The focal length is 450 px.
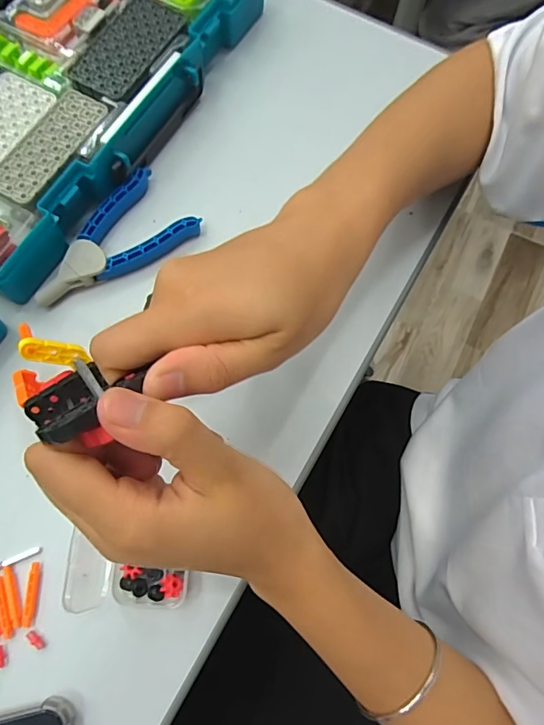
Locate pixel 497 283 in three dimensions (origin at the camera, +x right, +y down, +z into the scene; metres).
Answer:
(0.527, -0.177, 1.094)

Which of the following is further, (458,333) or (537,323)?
(458,333)

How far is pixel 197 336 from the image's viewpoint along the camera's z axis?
185mm

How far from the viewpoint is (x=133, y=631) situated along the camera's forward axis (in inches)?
10.81

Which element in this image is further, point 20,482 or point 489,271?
point 489,271

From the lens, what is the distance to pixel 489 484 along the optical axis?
29.6 cm

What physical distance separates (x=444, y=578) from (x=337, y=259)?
24.5 cm

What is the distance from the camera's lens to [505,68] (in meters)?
0.313

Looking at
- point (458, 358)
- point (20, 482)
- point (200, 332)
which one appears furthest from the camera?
point (458, 358)

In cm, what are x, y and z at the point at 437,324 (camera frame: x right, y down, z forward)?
(37.8, -8.0, 106.0)

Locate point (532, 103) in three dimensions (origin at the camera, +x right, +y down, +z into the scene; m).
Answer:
(0.153, -0.149, 0.287)

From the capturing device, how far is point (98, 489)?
16.4cm

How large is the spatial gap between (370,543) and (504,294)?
2.836 feet

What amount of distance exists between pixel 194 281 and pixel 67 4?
0.346 m

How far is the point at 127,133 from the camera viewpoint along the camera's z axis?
1.191 ft

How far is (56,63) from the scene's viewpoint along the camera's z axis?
14.85 inches

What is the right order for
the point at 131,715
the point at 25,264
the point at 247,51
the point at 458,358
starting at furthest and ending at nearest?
the point at 458,358 > the point at 247,51 > the point at 25,264 > the point at 131,715

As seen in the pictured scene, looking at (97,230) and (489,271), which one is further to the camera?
(489,271)

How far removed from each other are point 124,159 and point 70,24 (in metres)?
0.128

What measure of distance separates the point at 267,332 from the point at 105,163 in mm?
238

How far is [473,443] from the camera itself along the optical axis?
13.23 inches

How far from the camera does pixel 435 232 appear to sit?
0.378 m

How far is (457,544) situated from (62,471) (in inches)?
10.74
